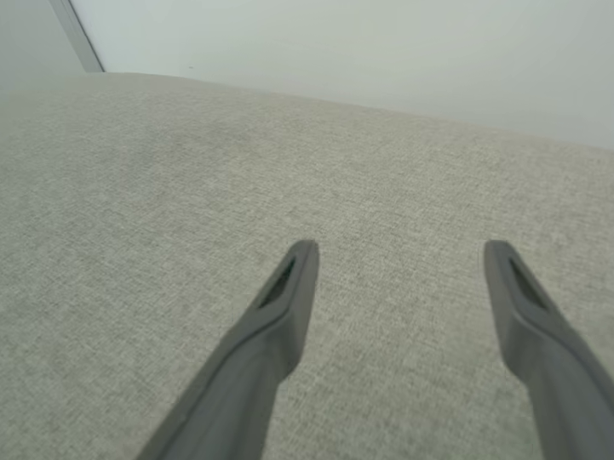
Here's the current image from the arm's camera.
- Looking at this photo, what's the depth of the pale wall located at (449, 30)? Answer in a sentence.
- The pale wall located at (449, 30) sits 413 millimeters from the camera.
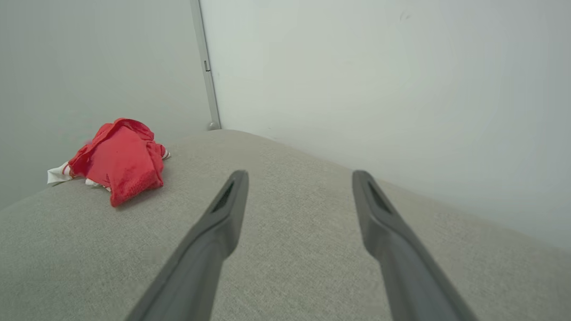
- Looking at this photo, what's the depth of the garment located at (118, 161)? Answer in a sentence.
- The garment located at (118, 161) sits 379 millimeters from the camera.
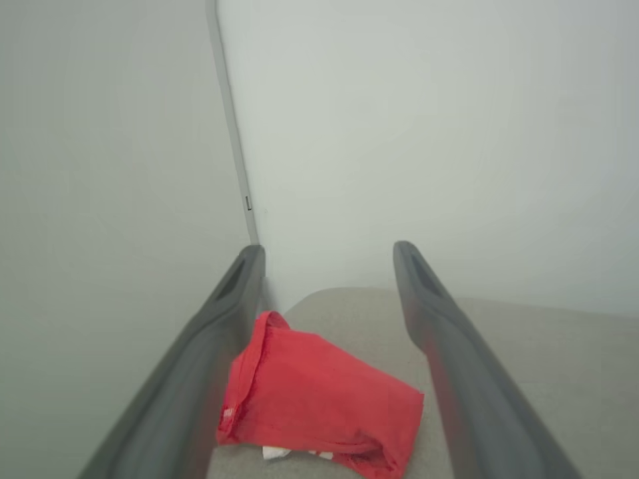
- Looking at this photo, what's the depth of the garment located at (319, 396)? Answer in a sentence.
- The garment located at (319, 396) sits 281 millimeters from the camera.
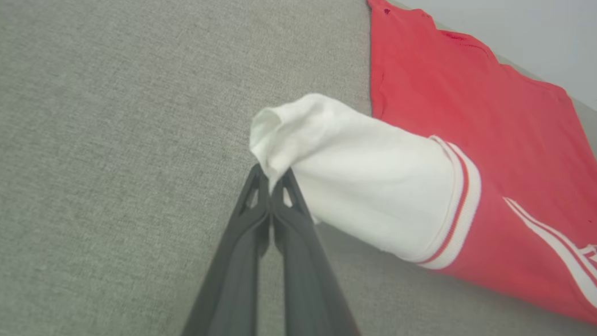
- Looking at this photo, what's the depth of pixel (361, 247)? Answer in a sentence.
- Pixel (361, 247) sits 192 millimeters from the camera.
